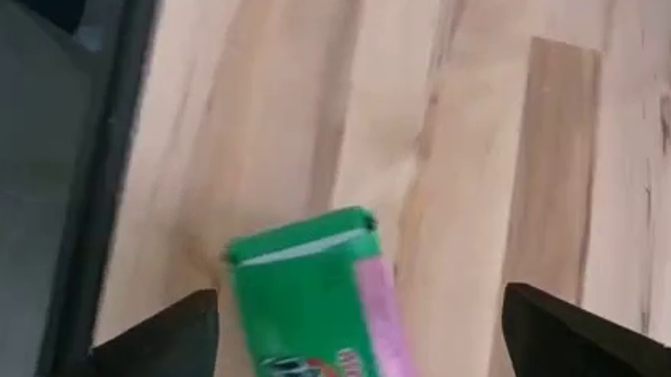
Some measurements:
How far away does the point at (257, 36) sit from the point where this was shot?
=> 253 mm
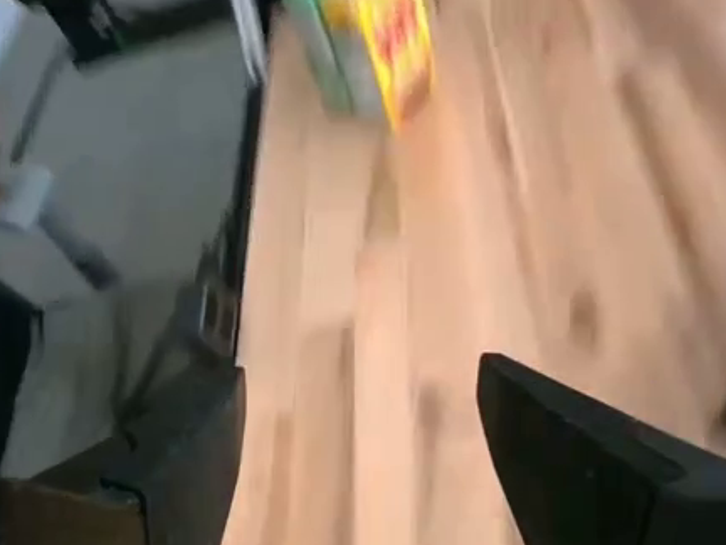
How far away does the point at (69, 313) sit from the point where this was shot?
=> 729 mm
